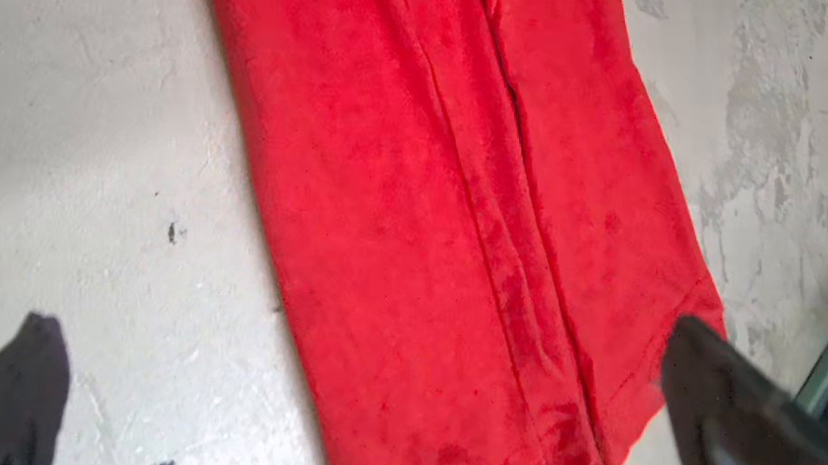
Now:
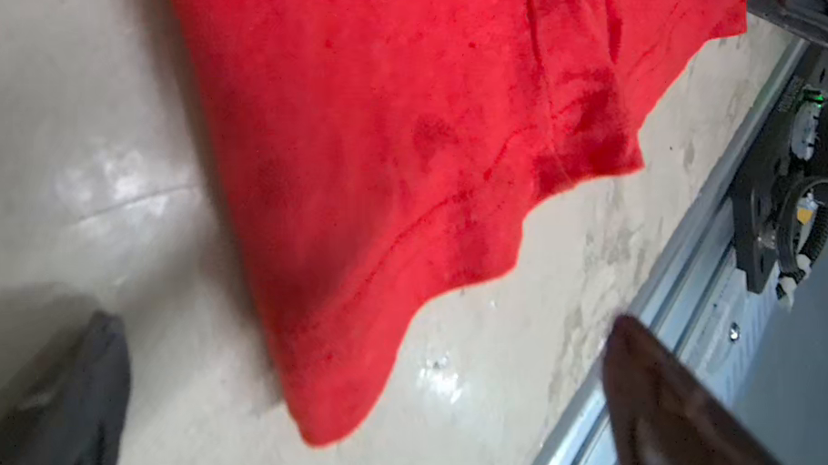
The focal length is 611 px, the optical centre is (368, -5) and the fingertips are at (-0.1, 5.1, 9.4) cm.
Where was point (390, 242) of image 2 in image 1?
out of view
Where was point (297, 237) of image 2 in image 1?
out of view
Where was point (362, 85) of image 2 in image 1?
[404, 428]
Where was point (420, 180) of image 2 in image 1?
out of view
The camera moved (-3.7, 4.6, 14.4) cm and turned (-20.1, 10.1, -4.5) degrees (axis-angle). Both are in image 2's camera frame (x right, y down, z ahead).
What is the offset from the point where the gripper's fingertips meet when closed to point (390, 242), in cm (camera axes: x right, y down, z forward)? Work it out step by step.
Same point in image 1: out of view, so can't triangulate
Estimated depth ≈ 12.3 cm
Right of the camera ≈ 0.4 cm
Down from the camera ≈ 4.7 cm
Offset = (right, down, depth) - fingertips = (0.4, 4.7, 12.3) - (-0.1, 5.1, 9.4) = (0.5, -0.4, 2.9) cm
Would closing now pinch that exact spot? no
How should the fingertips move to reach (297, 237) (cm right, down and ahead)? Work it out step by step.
Same point in image 1: out of view, so can't triangulate
Estimated depth ≈ 10.7 cm
Right of the camera ≈ -1.3 cm
Down from the camera ≈ 4.0 cm
Offset = (right, down, depth) - fingertips = (-1.3, 4.0, 10.7) - (-0.1, 5.1, 9.4) = (-1.2, -1.1, 1.3) cm
Would closing now pinch that exact spot? no
